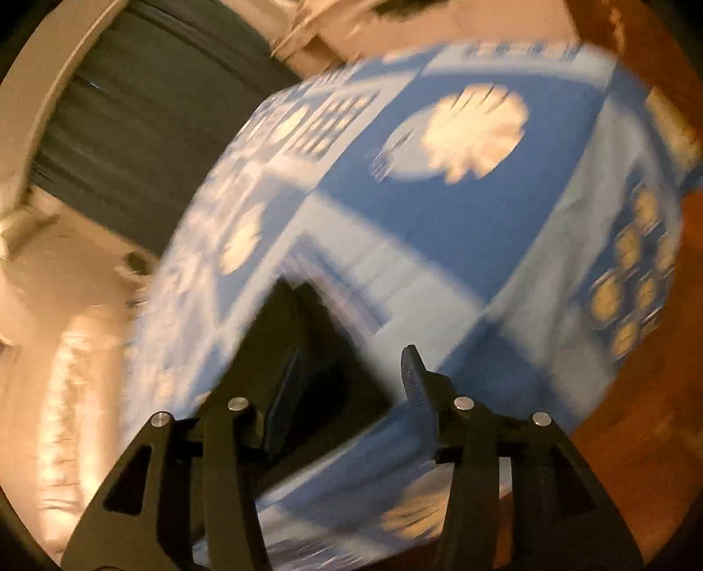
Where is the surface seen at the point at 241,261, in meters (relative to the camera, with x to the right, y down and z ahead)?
(-0.156, -0.034, 0.356)

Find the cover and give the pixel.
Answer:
(440, 229)

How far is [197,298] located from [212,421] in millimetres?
478

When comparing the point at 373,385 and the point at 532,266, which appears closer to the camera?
the point at 532,266

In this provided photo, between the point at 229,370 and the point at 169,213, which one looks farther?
the point at 169,213

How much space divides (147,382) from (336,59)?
2402 millimetres

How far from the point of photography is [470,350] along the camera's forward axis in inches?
4.65

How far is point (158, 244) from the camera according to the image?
2471mm

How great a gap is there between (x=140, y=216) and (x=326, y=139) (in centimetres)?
302.1

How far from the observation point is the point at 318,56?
165.6cm

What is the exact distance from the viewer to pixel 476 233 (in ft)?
0.452

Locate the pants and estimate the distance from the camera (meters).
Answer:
(317, 352), 0.187 meters

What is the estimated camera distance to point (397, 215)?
0.608 feet

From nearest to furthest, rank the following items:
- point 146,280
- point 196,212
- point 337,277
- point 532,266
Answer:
1. point 532,266
2. point 337,277
3. point 196,212
4. point 146,280

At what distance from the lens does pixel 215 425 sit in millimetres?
66

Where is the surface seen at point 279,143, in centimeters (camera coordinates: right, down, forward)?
(-15.1, -28.9, 48.5)

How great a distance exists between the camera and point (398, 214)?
18.5 centimetres

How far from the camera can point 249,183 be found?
0.504 meters

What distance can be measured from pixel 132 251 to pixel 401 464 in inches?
130.54
